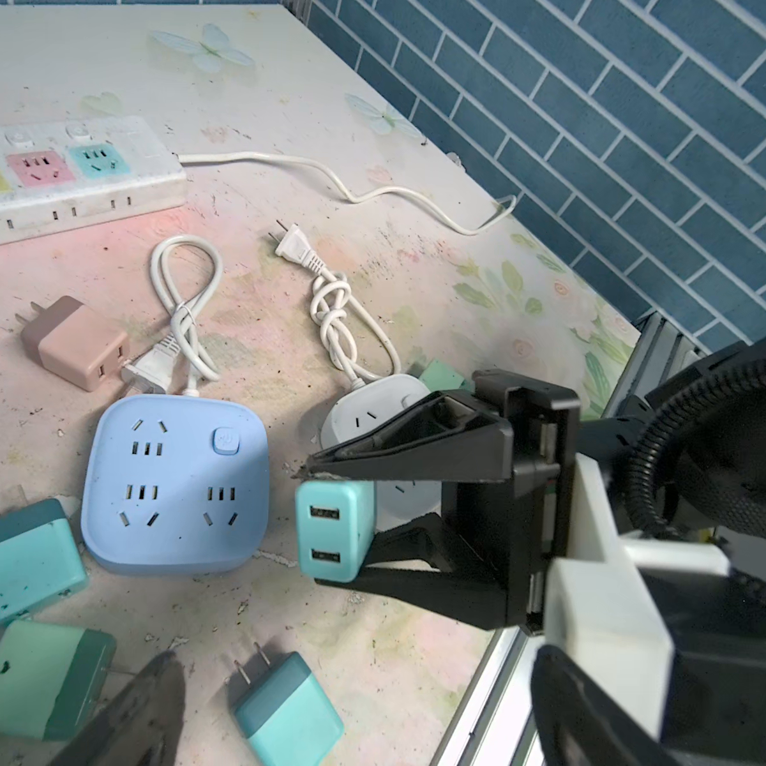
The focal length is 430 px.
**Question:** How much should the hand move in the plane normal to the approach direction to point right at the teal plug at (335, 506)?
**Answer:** left by 9 mm / down by 24 mm

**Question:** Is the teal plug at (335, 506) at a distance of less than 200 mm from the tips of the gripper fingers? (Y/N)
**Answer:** Y

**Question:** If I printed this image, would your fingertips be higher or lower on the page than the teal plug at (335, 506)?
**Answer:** lower

